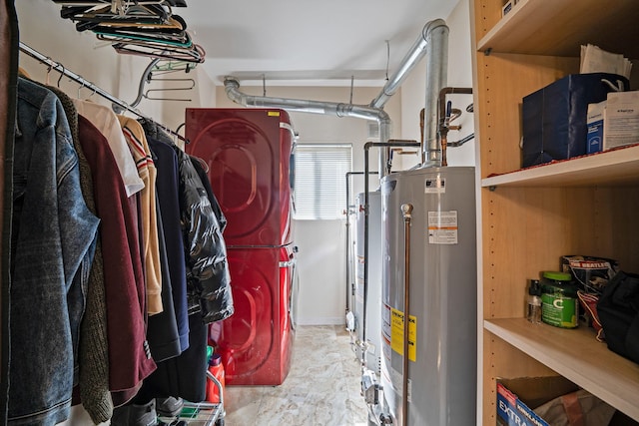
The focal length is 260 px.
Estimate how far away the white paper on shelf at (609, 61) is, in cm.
64.6
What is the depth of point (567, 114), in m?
0.639
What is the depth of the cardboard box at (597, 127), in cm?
59.0
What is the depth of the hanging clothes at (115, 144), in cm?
78.8
